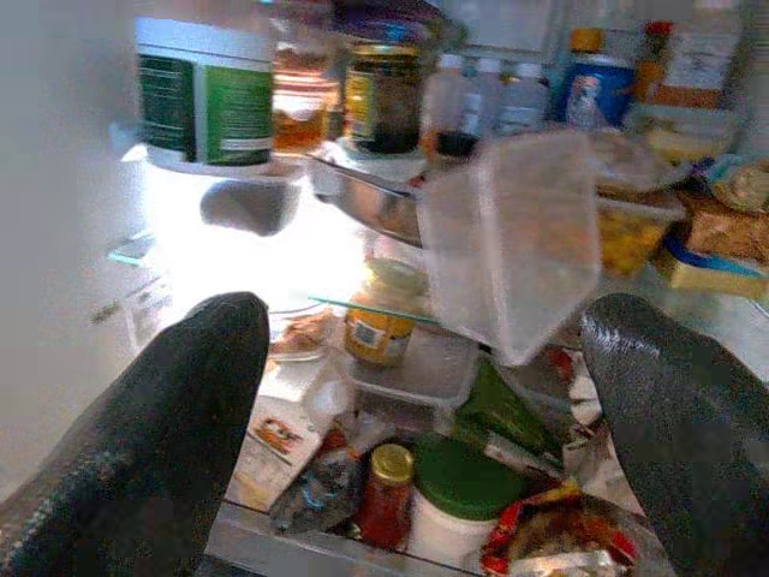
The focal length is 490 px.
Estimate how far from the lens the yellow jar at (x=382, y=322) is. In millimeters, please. 452 mm.
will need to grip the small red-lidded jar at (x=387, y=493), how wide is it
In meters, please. 0.041 m.
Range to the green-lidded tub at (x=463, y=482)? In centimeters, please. 42.4 cm.
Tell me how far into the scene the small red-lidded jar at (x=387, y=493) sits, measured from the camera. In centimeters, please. 42.1 cm.
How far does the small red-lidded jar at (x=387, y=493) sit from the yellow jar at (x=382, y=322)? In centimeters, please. 14.9 cm.
